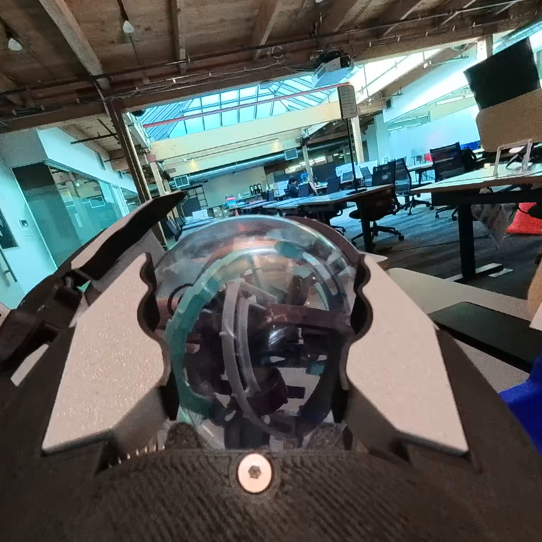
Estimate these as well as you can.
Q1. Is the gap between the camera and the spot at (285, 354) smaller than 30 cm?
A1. yep

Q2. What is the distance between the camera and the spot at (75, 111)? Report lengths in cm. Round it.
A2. Roughly 440 cm.

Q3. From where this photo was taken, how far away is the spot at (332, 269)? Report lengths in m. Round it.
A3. 0.15 m, roughly.

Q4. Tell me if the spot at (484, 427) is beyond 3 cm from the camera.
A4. yep

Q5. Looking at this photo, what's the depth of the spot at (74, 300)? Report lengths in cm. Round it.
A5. The camera is 20 cm from the spot at (74, 300).

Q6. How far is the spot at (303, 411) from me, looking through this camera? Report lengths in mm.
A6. Around 137 mm.

